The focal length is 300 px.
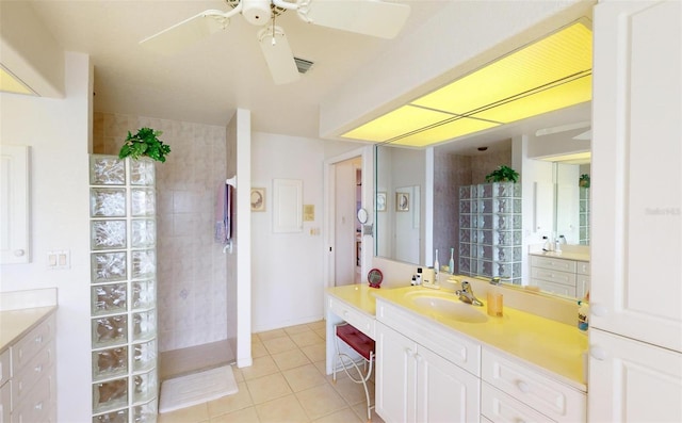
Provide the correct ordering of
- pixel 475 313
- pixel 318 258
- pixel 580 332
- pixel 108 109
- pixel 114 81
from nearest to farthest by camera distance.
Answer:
pixel 580 332 → pixel 475 313 → pixel 114 81 → pixel 108 109 → pixel 318 258

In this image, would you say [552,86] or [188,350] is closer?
[552,86]

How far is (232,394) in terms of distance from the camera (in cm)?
246

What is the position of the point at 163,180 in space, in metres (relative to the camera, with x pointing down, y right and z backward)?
(-0.33, -1.87, -3.18)

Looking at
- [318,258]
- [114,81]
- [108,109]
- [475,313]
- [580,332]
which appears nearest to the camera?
[580,332]

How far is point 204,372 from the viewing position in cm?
278

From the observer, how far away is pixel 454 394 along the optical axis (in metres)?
1.43

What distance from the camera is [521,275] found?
175cm

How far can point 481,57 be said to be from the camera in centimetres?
129

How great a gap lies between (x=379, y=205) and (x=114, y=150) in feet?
8.84

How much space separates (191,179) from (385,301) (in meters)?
2.53

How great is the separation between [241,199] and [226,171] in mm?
769

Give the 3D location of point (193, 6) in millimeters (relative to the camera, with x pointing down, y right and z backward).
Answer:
(-950, -686, -1401)

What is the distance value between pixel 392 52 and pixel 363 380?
87.8 inches

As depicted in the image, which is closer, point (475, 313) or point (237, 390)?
point (475, 313)

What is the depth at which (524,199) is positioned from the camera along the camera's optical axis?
1.78m

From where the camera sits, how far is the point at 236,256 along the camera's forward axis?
289 cm

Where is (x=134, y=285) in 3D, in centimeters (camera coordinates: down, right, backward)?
(49, -138, -202)

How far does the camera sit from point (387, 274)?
2844 millimetres

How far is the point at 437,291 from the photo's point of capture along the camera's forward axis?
84.0 inches

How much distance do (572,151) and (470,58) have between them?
733 mm

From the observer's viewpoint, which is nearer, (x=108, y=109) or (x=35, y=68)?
(x=35, y=68)

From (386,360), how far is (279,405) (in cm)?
101
